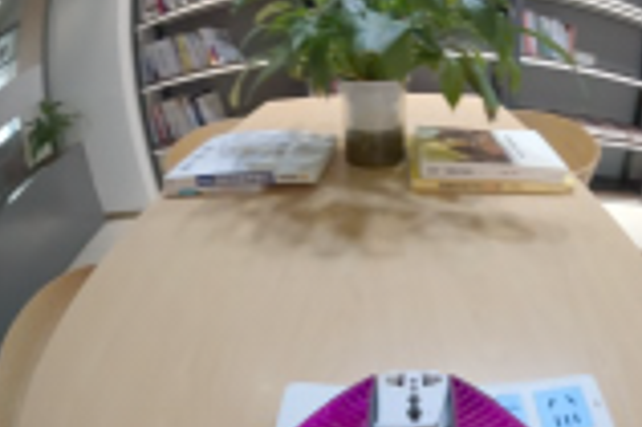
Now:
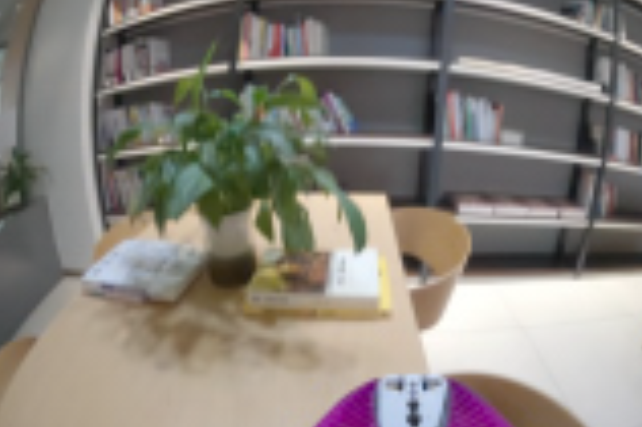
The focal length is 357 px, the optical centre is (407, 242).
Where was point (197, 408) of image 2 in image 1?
[406, 297]
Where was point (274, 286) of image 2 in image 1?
[451, 157]
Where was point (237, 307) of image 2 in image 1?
[403, 184]
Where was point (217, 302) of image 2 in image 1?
[371, 182]
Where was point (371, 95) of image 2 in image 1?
hidden
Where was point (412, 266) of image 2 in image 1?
hidden
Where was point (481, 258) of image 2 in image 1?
hidden
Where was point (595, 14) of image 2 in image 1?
out of view
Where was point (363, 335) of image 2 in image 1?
[558, 209]
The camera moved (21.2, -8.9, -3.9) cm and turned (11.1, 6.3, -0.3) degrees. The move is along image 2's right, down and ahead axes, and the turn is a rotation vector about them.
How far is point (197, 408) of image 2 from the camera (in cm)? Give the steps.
In image 1: (406, 297)
Lens distortion: too large to triangulate
Depth by eye ≈ 32.7 cm
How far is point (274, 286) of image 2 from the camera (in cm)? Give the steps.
In image 1: (451, 157)
Lens distortion: too large to triangulate
Depth by eye ≈ 51.7 cm
